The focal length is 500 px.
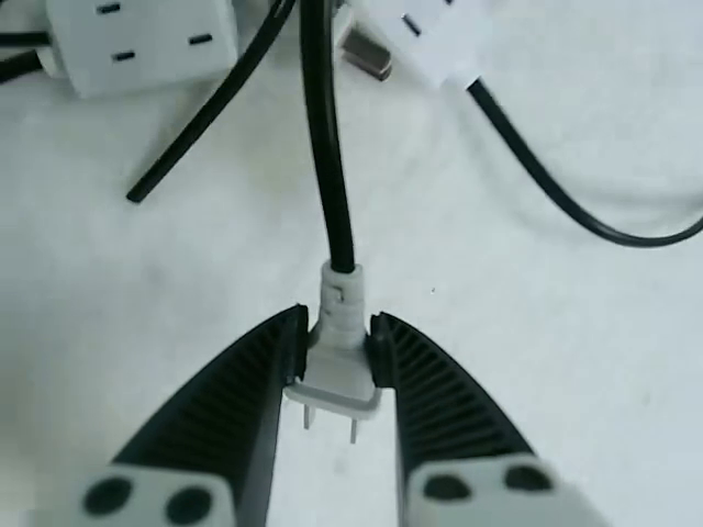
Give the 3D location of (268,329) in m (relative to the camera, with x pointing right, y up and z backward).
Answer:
(-0.018, -0.018, -0.119)

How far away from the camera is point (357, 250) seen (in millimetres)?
180

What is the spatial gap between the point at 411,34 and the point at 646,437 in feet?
0.62

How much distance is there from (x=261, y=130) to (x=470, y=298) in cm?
9.7

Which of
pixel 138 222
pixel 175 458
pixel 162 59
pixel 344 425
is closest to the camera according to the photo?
pixel 175 458

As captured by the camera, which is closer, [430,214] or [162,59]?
[162,59]

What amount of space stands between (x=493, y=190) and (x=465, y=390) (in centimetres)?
9.9

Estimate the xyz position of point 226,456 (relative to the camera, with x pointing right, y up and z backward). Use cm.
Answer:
(-1.9, -3.3, -8.2)

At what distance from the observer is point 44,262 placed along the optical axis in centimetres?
17.3

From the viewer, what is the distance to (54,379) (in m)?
0.18

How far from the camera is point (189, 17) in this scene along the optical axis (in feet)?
0.48

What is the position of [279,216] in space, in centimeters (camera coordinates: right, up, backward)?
(-2.3, 1.4, -17.5)

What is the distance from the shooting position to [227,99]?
158 mm

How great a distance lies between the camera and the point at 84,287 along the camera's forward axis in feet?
0.58

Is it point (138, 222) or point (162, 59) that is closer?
point (162, 59)

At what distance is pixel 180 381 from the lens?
18.9 centimetres

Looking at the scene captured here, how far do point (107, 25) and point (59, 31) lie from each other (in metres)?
0.01

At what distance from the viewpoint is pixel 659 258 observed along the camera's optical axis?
0.623 ft

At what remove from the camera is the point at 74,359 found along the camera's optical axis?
0.601 ft

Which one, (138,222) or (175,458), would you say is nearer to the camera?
(175,458)

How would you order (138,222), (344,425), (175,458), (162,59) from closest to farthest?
(175,458), (162,59), (138,222), (344,425)

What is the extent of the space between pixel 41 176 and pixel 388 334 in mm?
128

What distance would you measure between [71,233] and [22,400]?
68 millimetres
